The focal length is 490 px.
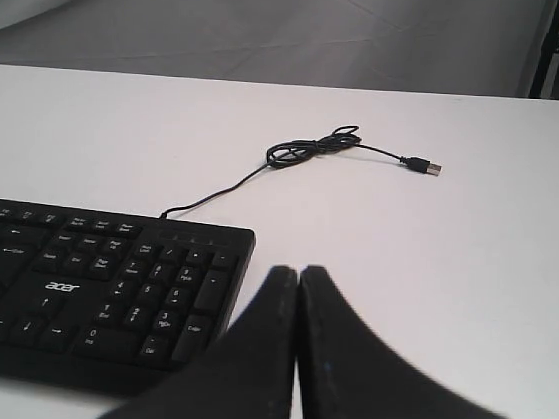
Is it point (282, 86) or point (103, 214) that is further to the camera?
point (282, 86)

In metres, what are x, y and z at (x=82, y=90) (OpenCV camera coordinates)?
(-0.256, -0.155, 0.646)

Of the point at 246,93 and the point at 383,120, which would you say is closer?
the point at 383,120

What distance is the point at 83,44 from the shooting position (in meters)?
1.081

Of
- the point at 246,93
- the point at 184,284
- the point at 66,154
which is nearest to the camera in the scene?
the point at 184,284

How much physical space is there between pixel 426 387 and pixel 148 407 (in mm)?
35

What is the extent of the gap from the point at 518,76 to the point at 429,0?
279mm

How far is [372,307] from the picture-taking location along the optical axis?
34.9 centimetres

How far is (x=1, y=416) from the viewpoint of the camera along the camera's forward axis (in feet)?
0.918

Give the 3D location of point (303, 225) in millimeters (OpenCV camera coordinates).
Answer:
(21, 14, 422)

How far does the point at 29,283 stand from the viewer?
0.332 m

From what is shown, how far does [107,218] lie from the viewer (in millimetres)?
390

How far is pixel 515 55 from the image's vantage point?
3.475 ft

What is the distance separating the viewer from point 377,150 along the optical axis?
1.718 ft

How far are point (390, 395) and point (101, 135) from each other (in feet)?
1.765

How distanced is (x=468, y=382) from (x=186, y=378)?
0.277 meters

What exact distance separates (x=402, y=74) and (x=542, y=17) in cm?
30.1

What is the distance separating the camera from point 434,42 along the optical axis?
105.2 cm

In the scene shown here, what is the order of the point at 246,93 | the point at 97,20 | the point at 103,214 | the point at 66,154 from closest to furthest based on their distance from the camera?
the point at 103,214
the point at 66,154
the point at 246,93
the point at 97,20

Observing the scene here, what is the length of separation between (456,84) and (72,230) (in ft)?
3.165

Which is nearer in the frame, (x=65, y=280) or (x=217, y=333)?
(x=217, y=333)

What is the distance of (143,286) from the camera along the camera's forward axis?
1.066ft

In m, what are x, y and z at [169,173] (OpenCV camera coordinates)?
(-0.108, -0.036, 0.486)
